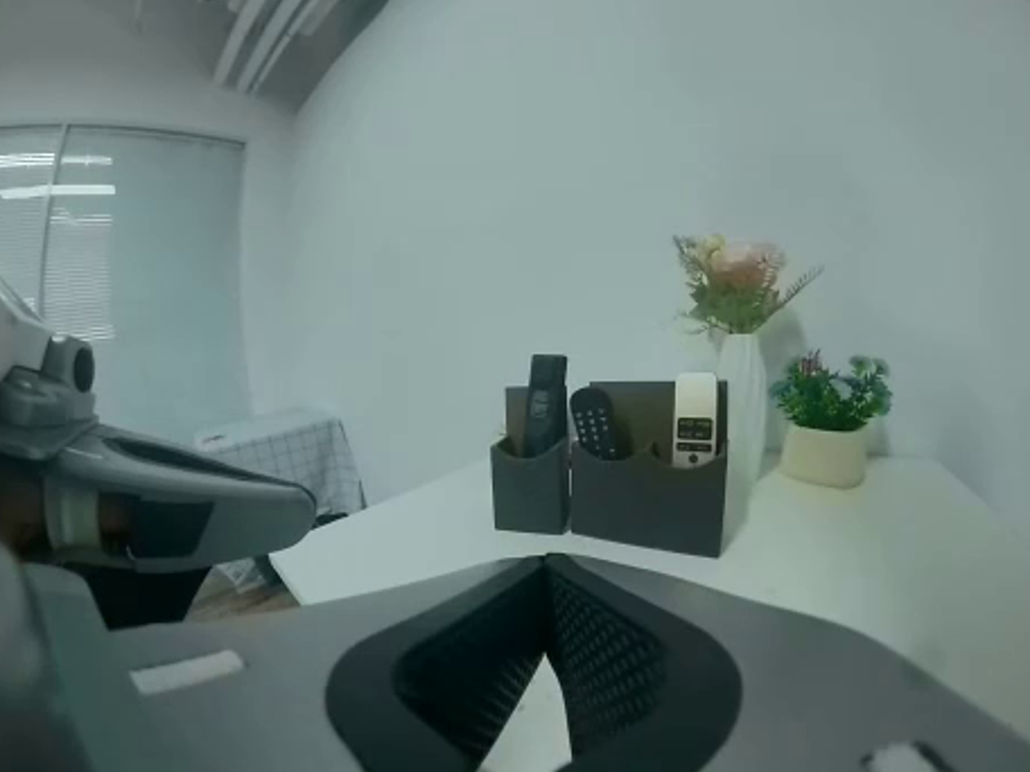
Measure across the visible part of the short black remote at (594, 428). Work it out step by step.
True size: about 7.7 cm
Endpoints: (587, 386), (600, 458)
Apparent size = sqrt((600 - 587)^2 + (458 - 386)^2) = 73 px
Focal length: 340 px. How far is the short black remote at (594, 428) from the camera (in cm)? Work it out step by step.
Distance from the camera = focal length * true size / apparent size = 340 * 7.7 / 73 = 35.9 cm
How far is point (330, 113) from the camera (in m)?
1.27
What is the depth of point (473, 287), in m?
0.88
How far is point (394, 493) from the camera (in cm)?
124.4
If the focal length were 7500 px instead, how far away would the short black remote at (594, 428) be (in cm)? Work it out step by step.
Distance from the camera = focal length * true size / apparent size = 7500 * 7.7 / 73 = 791.1 cm
